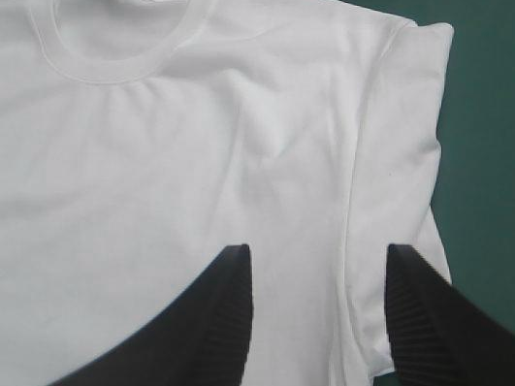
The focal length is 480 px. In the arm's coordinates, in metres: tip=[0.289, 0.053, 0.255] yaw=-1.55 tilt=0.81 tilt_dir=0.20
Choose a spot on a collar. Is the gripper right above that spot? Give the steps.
Collar: pixel (126, 65)
Where the gripper would land: (358, 332)
Error right in the picture ≈ -0.185 m
Error up in the picture ≈ 0.204 m
Picture right, in the arm's axes = (cos(yaw), sin(yaw)) = (cos(-1.55), sin(-1.55)) = (0.021, -1.000)
Picture up, in the arm's axes = (-sin(yaw), cos(yaw)) = (1.000, 0.021)
Move = error right × picture right + error up × picture up = -0.185 × (0.021, -1.000) + 0.204 × (1.000, 0.021) = (0.200, 0.189) m
Goal = tip + move = (0.289, 0.053) + (0.200, 0.189) = (0.489, 0.242) m
Distance to move = √(0.200² + 0.189²) = 0.275 m
Lined up (within 0.02 m)? 0.275 ≥ 0.02, so no
